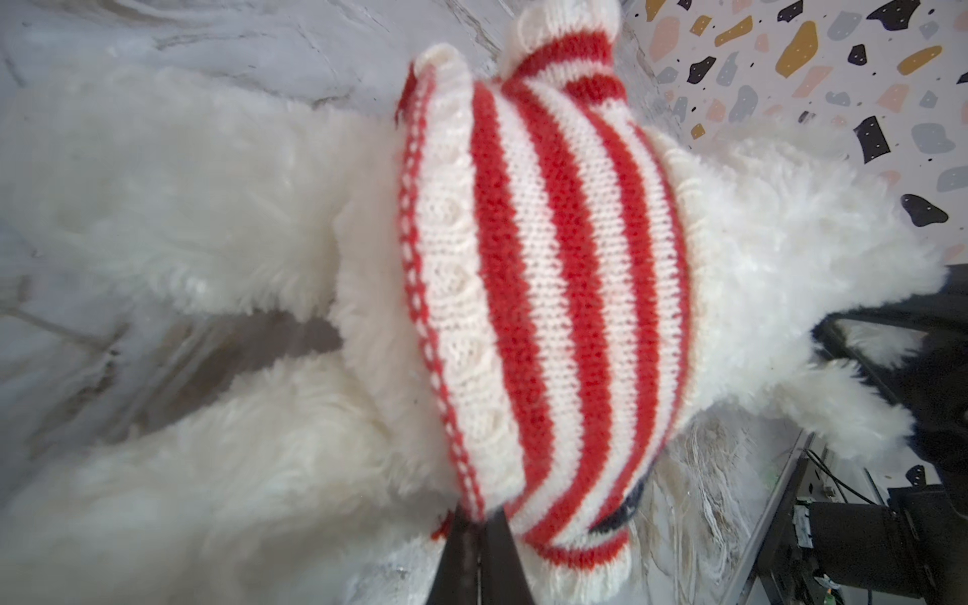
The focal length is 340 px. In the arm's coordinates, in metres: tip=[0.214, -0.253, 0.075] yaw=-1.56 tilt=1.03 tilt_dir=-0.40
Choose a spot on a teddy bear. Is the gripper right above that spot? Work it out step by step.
Teddy bear: pixel (566, 280)
Spot straight below the gripper: (474, 515)
Gap right in the image ≈ -0.009 m, after correcting for the viewing angle (in raw pixels, the point is right of the landing spot)
Gap up in the image ≈ 0.043 m
Image right, in the arm's axes = (cos(yaw), sin(yaw)) = (cos(-1.56), sin(-1.56)) = (0.011, -1.000)
Image up, in the arm's axes = (-sin(yaw), cos(yaw)) = (1.000, 0.011)
Move = gap right × image right + gap up × image up = -0.009 × (0.011, -1.000) + 0.043 × (1.000, 0.011) = (0.043, 0.009) m
Target = tip + move = (0.214, -0.253) + (0.043, 0.009) = (0.257, -0.244) m
Length of the move = √(0.043² + 0.009²) = 0.044 m
Lined up (within 0.02 m)? 0.044 ≥ 0.02, so no
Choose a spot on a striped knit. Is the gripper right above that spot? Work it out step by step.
Striped knit: pixel (542, 248)
Spot straight below the gripper: (474, 515)
Gap right in the image ≈ -0.015 m, after correcting for the viewing angle (in raw pixels, the point is right of the landing spot)
Gap up in the image ≈ 0.048 m
Image right, in the arm's axes = (cos(yaw), sin(yaw)) = (cos(-1.56), sin(-1.56)) = (0.011, -1.000)
Image up, in the arm's axes = (-sin(yaw), cos(yaw)) = (1.000, 0.011)
Move = gap right × image right + gap up × image up = -0.015 × (0.011, -1.000) + 0.048 × (1.000, 0.011) = (0.048, 0.016) m
Target = tip + move = (0.214, -0.253) + (0.048, 0.016) = (0.262, -0.237) m
Length of the move = √(0.048² + 0.016²) = 0.051 m
Lined up (within 0.02 m)? 0.051 ≥ 0.02, so no
